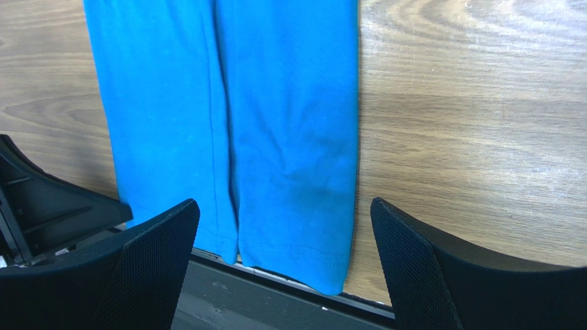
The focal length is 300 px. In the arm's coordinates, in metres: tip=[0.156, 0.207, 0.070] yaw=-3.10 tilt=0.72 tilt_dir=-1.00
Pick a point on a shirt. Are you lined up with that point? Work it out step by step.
Shirt: pixel (275, 137)
Spot straight below the gripper: (323, 176)
Error right in the image ≈ -0.035 m
Error up in the image ≈ 0.024 m
Image right, in the arm's axes = (cos(yaw), sin(yaw)) = (cos(-3.10), sin(-3.10)) = (-0.999, -0.042)
Image up, in the arm's axes = (-sin(yaw), cos(yaw)) = (0.042, -0.999)
Move = error right × image right + error up × image up = -0.035 × (-0.999, -0.042) + 0.024 × (0.042, -0.999) = (0.036, -0.023) m
Goal = tip + move = (0.156, 0.207) + (0.036, -0.023) = (0.192, 0.184) m
Length of the move = √(0.036² + (-0.023)²) = 0.043 m
Lined up (within 0.02 m)? 0.043 ≥ 0.02, so no
